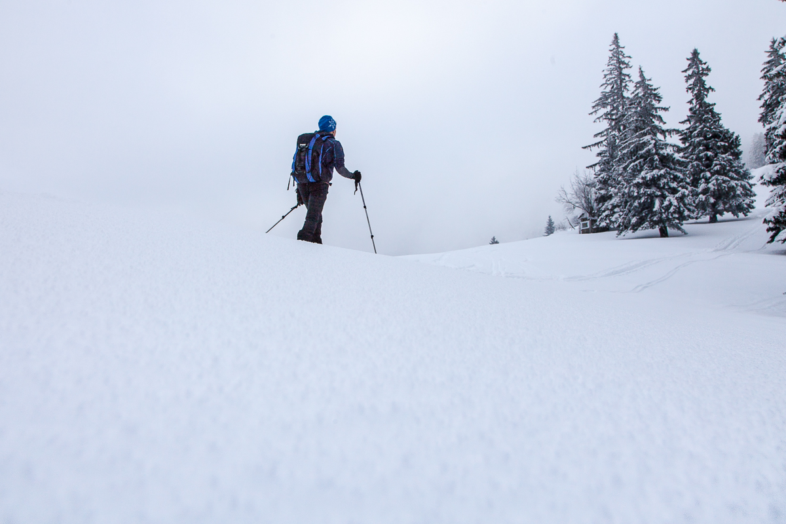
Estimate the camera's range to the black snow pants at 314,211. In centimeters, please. About 479.8 centimeters
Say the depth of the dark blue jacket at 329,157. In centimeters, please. About 463.6 centimeters
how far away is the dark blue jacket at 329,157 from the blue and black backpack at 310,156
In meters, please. About 0.237 meters
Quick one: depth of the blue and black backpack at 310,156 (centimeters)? About 461.0 centimeters
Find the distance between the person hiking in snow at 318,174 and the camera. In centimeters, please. About 462.1 centimeters
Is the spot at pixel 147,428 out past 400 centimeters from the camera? No
